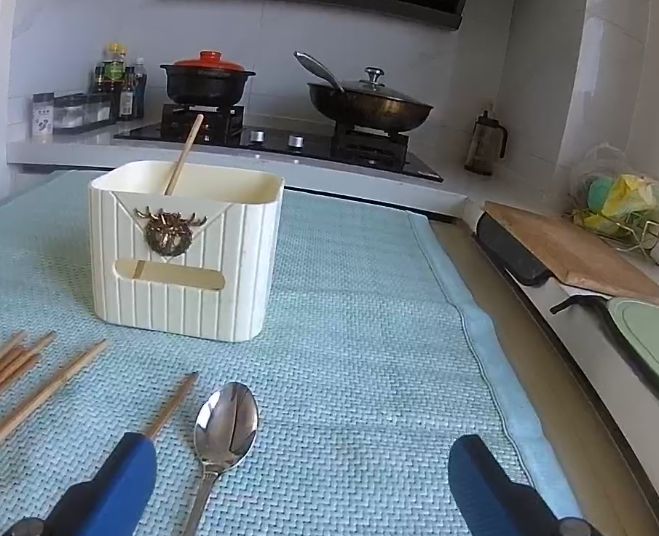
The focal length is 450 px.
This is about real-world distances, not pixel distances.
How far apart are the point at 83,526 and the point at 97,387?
264 mm

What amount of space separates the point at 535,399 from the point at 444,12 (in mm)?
1201

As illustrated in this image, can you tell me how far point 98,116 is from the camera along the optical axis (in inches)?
42.23

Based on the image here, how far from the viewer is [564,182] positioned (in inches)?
36.95

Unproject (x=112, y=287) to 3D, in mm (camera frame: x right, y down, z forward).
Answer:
(-186, 14, 353)

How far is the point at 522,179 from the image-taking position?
109.8 cm

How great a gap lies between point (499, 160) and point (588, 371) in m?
1.00

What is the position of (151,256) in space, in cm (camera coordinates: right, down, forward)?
(-14.3, -1.1, 34.3)

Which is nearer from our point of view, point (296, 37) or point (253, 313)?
point (253, 313)

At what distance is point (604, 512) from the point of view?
25.2 cm

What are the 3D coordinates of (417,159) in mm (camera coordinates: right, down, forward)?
(247, -306, 1212)

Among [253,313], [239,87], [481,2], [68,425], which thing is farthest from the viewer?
[481,2]

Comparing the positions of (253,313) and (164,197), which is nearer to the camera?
(164,197)

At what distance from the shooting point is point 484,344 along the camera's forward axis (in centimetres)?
45.1

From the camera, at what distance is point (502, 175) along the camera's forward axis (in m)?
1.23

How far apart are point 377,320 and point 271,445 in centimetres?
21.2

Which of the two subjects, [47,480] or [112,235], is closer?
[47,480]

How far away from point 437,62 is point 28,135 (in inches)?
47.15

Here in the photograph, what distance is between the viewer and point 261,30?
1.27 meters

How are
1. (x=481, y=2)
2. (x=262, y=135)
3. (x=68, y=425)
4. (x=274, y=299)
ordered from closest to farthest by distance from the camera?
(x=68, y=425) < (x=274, y=299) < (x=262, y=135) < (x=481, y=2)

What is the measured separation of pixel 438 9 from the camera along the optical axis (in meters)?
1.16

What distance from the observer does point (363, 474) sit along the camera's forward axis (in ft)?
0.87

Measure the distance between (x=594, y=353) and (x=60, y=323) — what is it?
514 millimetres
